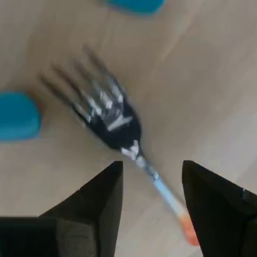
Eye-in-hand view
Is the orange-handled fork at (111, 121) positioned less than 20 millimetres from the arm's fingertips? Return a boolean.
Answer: false
